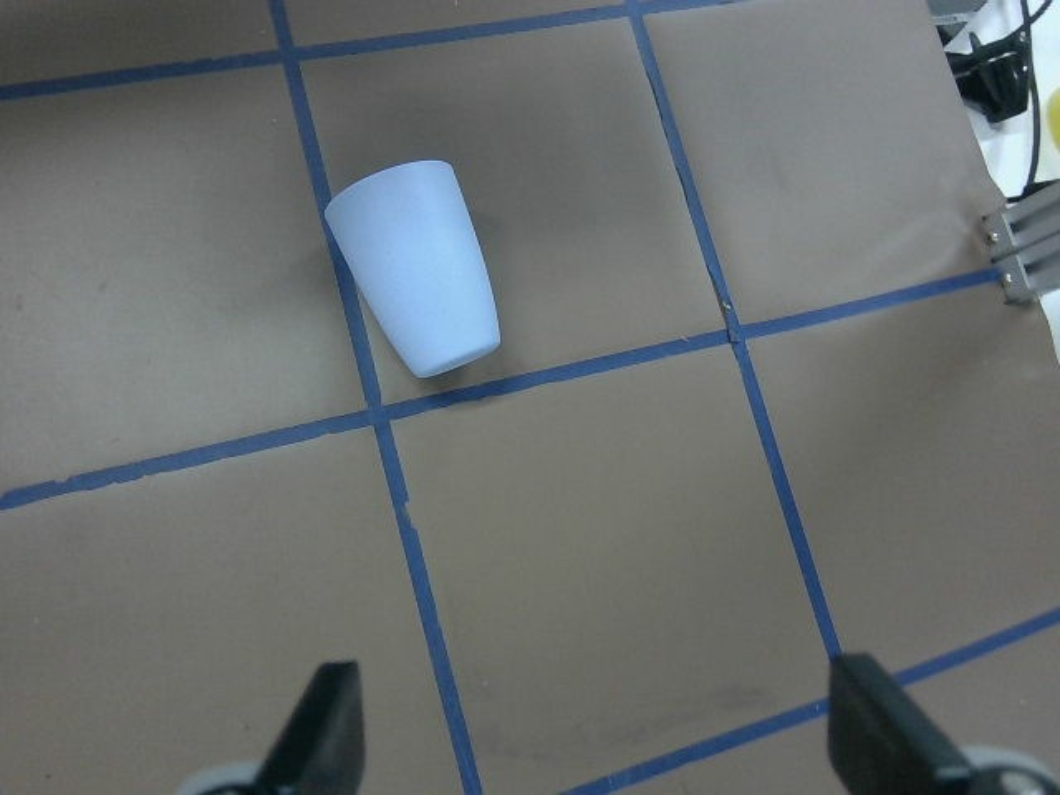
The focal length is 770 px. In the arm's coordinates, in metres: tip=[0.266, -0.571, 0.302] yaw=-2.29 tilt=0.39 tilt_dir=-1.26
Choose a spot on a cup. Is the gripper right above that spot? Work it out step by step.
Cup: at (403, 231)
Going straight down, the gripper lands at: (457, 615)
Gap right in the picture ≈ -0.035 m
Gap up in the picture ≈ 0.201 m
Picture right, in the arm's axes = (cos(yaw), sin(yaw)) = (cos(-2.29), sin(-2.29)) = (-0.659, -0.752)
Picture up, in the arm's axes = (-sin(yaw), cos(yaw)) = (0.752, -0.659)
Move = gap right * picture right + gap up * picture up = -0.035 * (-0.659, -0.752) + 0.201 * (0.752, -0.659) = (0.174, -0.106) m
Target = tip + move = (0.266, -0.571) + (0.174, -0.106) = (0.440, -0.677) m
Length of the move = sqrt(0.174^2 + (-0.106)^2) = 0.204 m
Lined up (within 0.02 m)? 0.204 >= 0.02, so no
